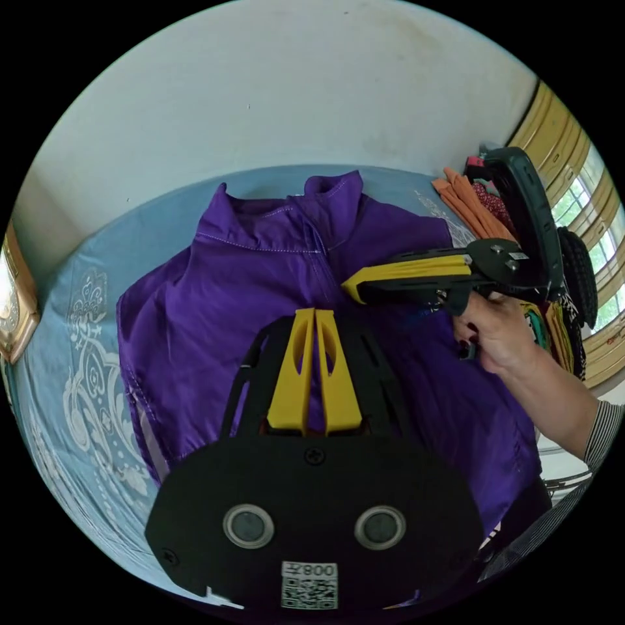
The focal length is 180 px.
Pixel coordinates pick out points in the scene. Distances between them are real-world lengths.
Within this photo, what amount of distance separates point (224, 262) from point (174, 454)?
25.9 cm

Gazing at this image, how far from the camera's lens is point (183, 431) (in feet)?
0.528

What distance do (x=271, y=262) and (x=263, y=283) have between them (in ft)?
0.107

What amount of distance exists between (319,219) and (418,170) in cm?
82.9

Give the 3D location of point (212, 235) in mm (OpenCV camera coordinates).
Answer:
(-150, -121, 227)

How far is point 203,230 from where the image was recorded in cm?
23.0

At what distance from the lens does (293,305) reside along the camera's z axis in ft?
0.773

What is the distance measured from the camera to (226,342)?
20.7 centimetres

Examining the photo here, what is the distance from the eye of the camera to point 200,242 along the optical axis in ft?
0.735

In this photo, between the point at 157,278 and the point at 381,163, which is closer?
the point at 157,278

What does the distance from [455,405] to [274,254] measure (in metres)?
0.368

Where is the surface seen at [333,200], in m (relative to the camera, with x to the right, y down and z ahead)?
(0.032, -0.215, 0.293)

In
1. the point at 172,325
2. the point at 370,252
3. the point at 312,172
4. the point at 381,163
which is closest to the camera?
the point at 172,325

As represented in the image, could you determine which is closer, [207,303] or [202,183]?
[207,303]

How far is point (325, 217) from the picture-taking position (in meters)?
0.287

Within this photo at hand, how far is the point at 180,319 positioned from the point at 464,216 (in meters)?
0.935

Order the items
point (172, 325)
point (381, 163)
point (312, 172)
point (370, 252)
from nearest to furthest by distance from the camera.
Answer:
point (172, 325) → point (370, 252) → point (312, 172) → point (381, 163)

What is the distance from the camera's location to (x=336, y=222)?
29.6 cm

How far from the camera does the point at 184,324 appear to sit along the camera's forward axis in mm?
196

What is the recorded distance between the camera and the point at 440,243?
1.038 feet

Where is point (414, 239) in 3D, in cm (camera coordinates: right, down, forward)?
(19.7, -15.6, 31.3)

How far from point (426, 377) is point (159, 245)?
1.659 ft

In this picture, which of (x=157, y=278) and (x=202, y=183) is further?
(x=202, y=183)
